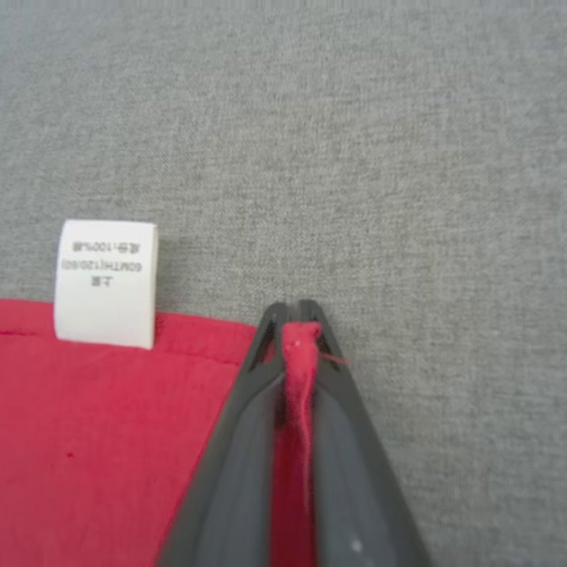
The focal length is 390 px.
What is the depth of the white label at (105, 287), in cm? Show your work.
Physical size: about 3.2 cm
Edge pixels: (103, 343), (109, 221)
Size in the image = sqrt((109 - 103)^2 + (343 - 221)^2) = 122 px
Distance = focal length * physical size / size in the image = 390 * 3.2 / 122 = 10.2 cm
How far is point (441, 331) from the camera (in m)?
0.09
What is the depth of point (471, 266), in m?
0.09
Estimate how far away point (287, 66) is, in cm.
12.7
